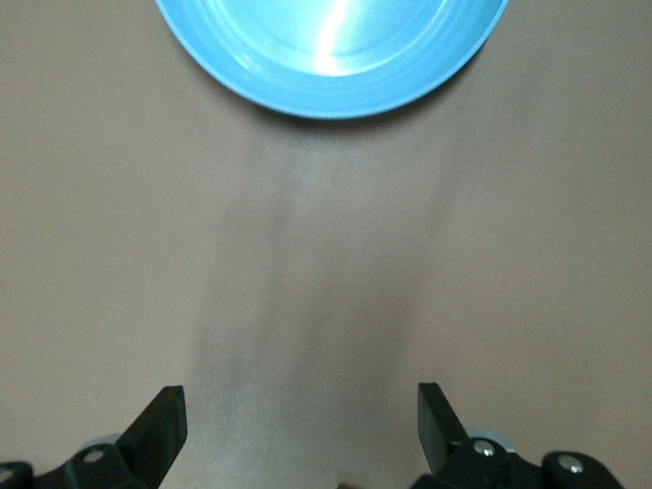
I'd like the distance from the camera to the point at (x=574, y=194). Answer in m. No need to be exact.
0.24

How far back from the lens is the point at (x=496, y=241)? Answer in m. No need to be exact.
0.24

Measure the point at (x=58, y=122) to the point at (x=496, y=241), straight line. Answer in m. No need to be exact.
0.27

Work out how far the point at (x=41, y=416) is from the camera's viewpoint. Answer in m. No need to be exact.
0.25

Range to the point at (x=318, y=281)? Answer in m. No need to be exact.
0.24

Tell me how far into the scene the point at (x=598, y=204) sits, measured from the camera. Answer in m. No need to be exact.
0.24

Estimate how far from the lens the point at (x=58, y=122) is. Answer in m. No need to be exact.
0.23

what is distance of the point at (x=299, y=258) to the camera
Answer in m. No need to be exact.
0.24

